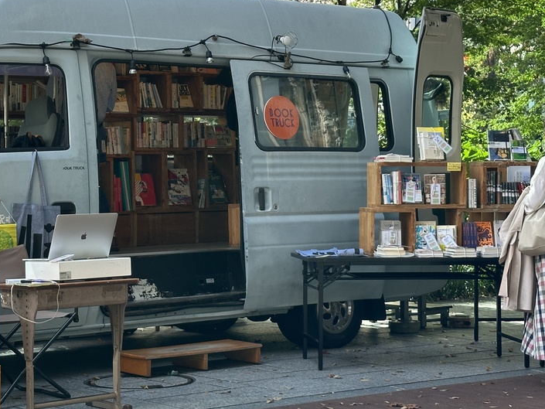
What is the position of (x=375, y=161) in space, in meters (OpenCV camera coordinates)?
(0.86, -0.36, 9.56)

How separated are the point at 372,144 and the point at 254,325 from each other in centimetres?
282

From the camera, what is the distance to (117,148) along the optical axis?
1042cm

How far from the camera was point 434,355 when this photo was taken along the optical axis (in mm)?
9990

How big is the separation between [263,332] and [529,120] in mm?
8169

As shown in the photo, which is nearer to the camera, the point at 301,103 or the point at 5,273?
the point at 5,273

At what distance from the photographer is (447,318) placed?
1179 centimetres

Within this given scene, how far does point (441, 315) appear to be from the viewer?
39.0 ft

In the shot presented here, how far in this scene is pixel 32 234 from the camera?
812 cm

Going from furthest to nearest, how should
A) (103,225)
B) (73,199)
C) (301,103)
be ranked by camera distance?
(301,103), (73,199), (103,225)

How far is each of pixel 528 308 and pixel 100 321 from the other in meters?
3.20

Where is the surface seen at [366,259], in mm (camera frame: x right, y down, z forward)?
(758, 445, 9240)

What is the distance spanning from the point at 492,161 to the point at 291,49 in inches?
78.8

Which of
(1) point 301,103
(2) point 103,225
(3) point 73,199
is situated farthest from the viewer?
(1) point 301,103

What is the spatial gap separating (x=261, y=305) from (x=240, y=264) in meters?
0.41

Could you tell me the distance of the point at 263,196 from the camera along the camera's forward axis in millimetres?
9532

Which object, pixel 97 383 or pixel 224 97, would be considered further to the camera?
pixel 224 97

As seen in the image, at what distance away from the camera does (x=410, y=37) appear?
1092cm

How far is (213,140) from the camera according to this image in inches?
448

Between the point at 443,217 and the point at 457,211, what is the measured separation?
973 millimetres

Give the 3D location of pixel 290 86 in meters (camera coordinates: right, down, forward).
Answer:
(0.16, -1.04, 9.93)

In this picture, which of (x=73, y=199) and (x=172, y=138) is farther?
(x=172, y=138)

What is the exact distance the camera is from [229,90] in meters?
10.2
